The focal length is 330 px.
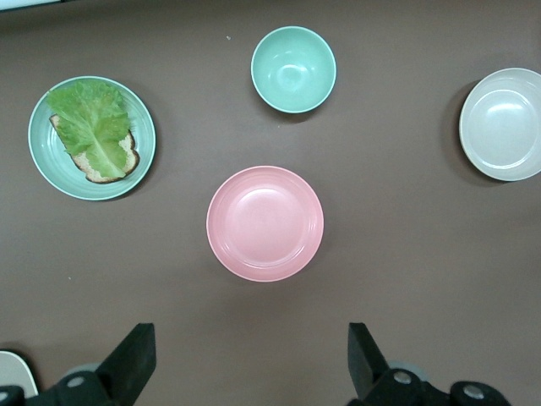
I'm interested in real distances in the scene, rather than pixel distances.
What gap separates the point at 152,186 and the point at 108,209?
0.084m

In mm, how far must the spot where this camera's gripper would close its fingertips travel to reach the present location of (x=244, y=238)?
406

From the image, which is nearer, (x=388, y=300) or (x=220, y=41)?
(x=220, y=41)

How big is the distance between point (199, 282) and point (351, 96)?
42.0 centimetres

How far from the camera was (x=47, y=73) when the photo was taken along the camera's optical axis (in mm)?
533

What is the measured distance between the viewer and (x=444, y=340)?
2.005ft

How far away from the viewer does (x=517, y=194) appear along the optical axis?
0.601 m

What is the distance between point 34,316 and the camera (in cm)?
55.9

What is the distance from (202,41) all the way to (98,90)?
0.613ft

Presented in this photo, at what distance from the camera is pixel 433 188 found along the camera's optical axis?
590mm

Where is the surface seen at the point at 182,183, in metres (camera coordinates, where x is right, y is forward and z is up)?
(-0.156, 0.561, 0.039)

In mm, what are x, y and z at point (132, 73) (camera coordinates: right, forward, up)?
(-235, 542, 222)

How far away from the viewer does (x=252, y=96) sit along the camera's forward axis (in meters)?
0.559

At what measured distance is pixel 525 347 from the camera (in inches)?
24.55

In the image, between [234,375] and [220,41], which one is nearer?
[220,41]

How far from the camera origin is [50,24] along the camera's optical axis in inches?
20.79

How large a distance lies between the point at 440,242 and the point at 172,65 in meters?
0.567

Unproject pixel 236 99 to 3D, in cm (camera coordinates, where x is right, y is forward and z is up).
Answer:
(-6.3, 55.7, 18.2)

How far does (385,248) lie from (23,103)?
66.3 cm

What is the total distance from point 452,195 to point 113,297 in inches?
24.81

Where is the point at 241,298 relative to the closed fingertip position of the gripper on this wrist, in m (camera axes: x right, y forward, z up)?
(-0.046, 0.417, -0.100)

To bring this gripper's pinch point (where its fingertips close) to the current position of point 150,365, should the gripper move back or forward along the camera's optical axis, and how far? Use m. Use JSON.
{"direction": "back", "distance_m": 0.020}

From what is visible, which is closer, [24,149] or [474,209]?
[24,149]

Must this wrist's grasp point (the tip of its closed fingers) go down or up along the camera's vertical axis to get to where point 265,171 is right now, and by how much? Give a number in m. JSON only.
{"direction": "up", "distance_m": 0.122}

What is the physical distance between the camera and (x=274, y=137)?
56.7cm
